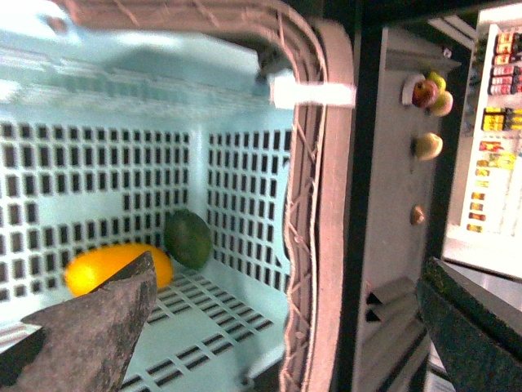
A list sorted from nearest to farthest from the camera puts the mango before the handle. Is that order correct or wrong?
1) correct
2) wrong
2) wrong

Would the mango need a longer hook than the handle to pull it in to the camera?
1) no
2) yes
2) yes

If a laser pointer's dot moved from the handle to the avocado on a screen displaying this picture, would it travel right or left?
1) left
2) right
1) left

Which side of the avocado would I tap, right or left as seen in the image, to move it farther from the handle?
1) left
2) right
2) right

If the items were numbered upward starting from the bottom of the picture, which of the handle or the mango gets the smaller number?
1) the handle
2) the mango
2) the mango

